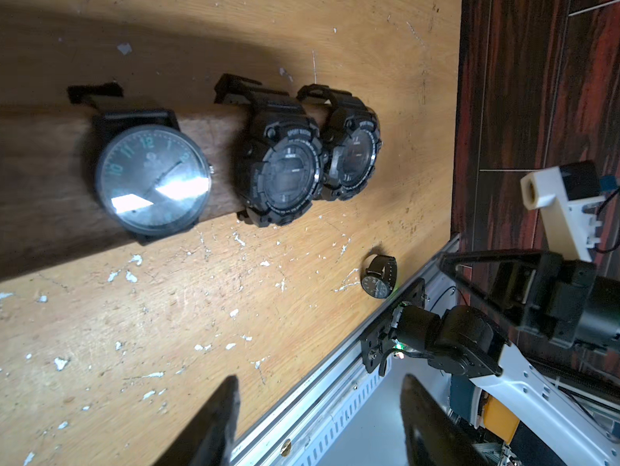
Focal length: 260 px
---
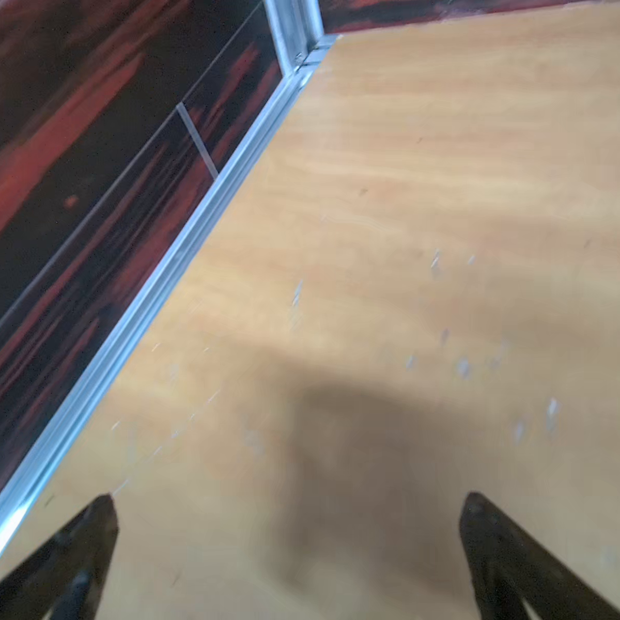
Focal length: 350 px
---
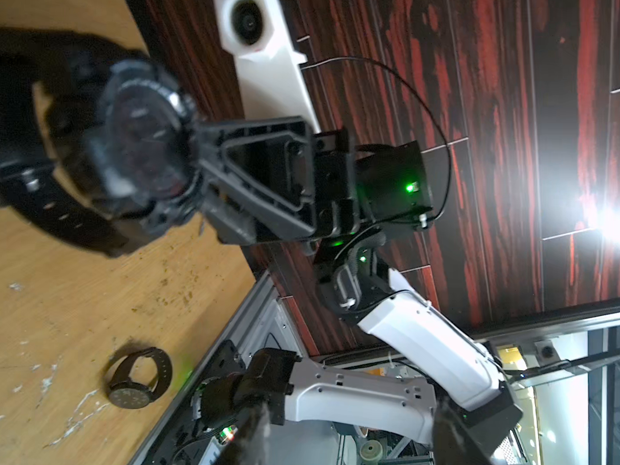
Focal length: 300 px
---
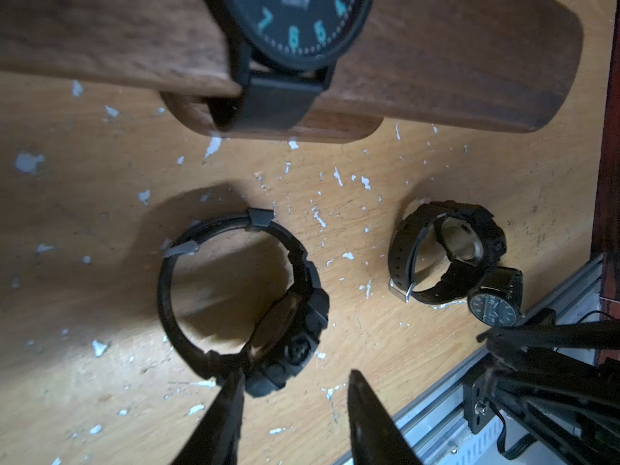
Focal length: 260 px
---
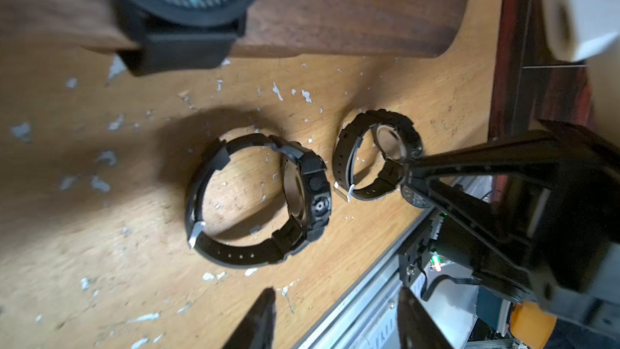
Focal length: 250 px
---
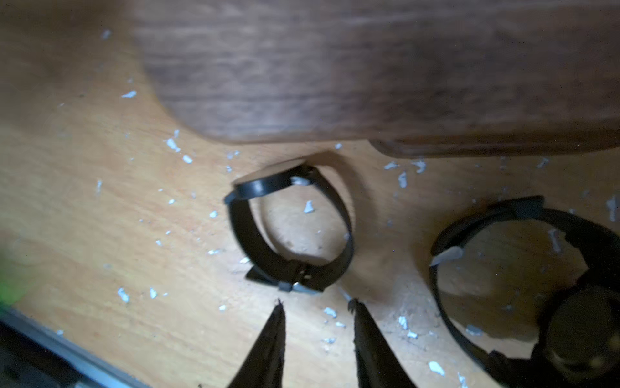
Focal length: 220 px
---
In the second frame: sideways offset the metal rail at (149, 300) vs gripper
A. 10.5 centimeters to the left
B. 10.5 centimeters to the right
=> A.
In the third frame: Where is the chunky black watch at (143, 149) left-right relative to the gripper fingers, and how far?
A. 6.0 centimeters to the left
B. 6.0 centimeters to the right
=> A.
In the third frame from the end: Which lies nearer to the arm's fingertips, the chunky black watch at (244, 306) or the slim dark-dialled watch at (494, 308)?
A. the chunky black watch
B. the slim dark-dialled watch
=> A.
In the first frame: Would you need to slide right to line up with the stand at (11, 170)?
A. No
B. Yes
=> A.
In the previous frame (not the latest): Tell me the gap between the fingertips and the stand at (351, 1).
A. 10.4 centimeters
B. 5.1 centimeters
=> A.
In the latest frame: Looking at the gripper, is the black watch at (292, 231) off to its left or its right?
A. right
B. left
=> B.
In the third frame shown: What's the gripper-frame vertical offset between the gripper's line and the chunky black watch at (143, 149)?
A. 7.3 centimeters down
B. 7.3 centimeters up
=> B.
